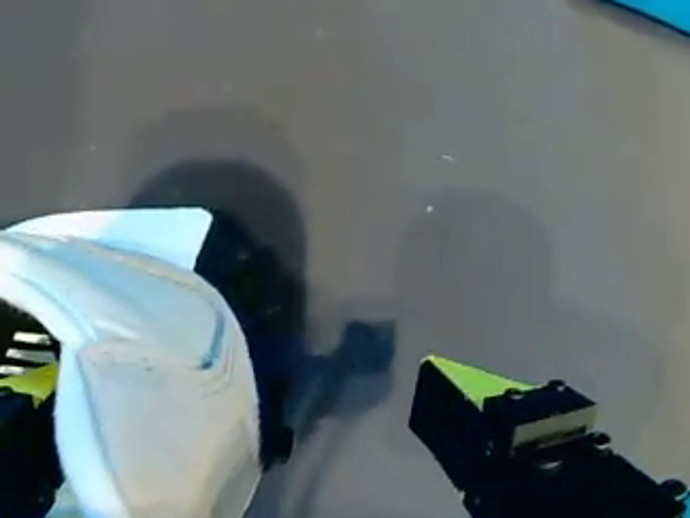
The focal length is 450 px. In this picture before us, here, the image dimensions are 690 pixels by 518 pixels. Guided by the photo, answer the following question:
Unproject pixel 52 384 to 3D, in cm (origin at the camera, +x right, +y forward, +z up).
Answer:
(-6.1, 7.9, -2.9)

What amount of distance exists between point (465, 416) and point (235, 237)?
105mm

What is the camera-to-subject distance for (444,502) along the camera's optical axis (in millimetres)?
204

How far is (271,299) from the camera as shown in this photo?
16.6cm

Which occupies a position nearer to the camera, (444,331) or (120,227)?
(120,227)

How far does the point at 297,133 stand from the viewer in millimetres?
161

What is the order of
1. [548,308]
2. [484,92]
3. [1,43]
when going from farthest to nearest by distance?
[548,308] → [484,92] → [1,43]

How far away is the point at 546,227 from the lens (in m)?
0.20

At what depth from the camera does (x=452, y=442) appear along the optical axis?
0.09 m

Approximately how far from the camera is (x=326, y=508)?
0.608 ft

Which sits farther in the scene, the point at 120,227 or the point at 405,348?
the point at 405,348

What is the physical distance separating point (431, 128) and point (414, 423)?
0.379ft

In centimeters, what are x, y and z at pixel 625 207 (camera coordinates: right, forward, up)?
(15.9, 21.5, 2.2)

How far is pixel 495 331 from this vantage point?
19.6 centimetres

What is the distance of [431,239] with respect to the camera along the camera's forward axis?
18.1 cm

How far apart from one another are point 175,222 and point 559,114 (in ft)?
0.59

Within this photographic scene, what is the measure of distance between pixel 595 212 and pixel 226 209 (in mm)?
182

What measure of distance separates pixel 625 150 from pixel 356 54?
0.16 m

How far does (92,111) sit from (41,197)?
0.04 m

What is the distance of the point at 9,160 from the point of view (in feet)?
0.43

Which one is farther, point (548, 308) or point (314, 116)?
point (548, 308)

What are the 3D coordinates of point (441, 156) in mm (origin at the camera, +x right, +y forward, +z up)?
(41, 179, 41)

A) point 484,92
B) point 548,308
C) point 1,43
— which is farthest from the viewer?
point 548,308
